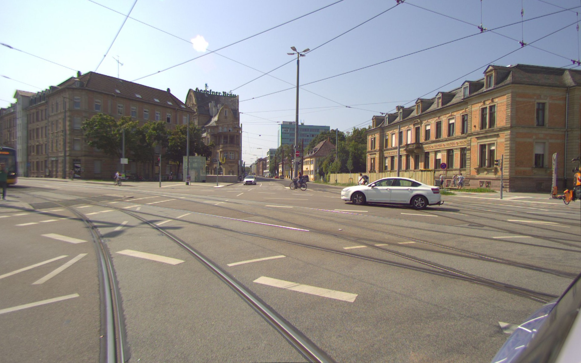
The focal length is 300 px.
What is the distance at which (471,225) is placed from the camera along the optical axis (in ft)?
30.0

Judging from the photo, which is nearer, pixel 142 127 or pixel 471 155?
pixel 471 155

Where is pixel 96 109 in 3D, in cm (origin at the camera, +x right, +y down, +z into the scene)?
(-3459, -1200, 5477)

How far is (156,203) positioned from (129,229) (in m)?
7.08

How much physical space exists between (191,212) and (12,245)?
5.55 metres

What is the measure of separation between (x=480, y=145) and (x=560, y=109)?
7.86 meters

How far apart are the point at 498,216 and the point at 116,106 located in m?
62.8

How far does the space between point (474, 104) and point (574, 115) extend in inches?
363

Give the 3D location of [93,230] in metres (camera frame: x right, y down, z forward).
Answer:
(-4.96, 1.28, 7.72)

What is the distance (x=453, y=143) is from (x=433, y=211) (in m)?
33.3

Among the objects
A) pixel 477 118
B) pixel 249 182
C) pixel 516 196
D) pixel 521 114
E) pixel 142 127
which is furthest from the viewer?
pixel 142 127

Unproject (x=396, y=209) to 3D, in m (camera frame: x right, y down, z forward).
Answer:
(4.73, 1.29, 12.98)

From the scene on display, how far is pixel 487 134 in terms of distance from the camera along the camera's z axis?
33.7 metres

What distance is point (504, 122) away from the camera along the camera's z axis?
1256 inches

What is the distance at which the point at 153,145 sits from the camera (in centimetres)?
5412

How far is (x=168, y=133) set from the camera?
59.7 m

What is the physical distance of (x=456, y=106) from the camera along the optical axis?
40.1 m

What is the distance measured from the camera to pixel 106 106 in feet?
183

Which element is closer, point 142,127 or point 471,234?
point 471,234

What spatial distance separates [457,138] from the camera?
39.8m

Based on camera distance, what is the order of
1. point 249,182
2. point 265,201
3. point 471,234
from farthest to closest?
point 249,182 → point 265,201 → point 471,234

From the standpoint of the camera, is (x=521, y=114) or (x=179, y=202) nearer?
(x=179, y=202)

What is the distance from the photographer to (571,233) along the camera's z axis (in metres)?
7.90
